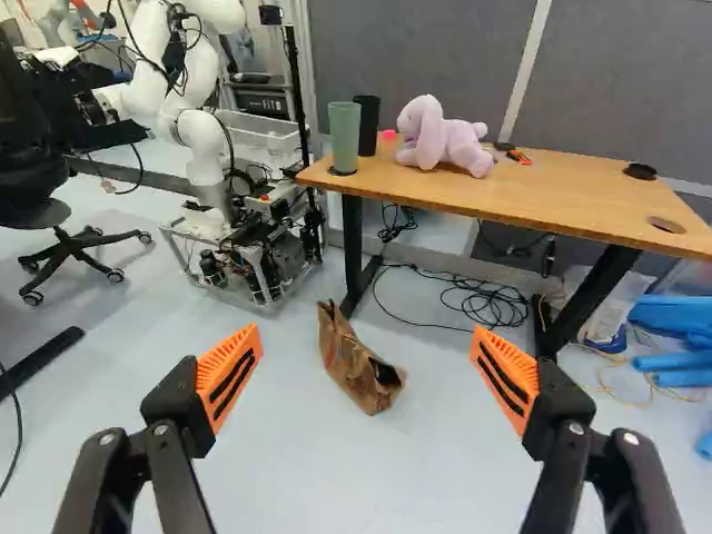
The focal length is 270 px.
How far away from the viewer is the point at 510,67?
0.90 m

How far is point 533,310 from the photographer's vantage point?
1.30 metres

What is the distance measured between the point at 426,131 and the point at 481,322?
90.4 centimetres

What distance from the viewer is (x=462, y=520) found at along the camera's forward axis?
735mm

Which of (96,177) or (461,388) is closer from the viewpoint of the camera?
(461,388)

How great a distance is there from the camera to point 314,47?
103.6 centimetres

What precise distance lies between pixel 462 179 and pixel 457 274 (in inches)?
32.77

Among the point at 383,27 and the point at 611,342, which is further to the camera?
the point at 611,342

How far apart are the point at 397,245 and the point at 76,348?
5.237 feet

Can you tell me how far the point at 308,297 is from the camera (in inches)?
54.34

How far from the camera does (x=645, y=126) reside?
864 millimetres

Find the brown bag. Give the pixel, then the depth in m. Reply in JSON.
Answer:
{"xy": [363, 364], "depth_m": 0.817}

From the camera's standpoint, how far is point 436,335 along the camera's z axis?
1208mm

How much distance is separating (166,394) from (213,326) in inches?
51.08

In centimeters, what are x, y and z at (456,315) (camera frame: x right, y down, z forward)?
(44.2, 18.6, 130.0)

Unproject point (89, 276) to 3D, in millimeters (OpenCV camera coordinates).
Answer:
(-1618, -6, 1516)

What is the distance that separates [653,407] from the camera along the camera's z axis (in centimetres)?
96.5

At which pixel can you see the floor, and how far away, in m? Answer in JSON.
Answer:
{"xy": [346, 477], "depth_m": 0.809}

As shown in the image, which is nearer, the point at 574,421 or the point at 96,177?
the point at 574,421
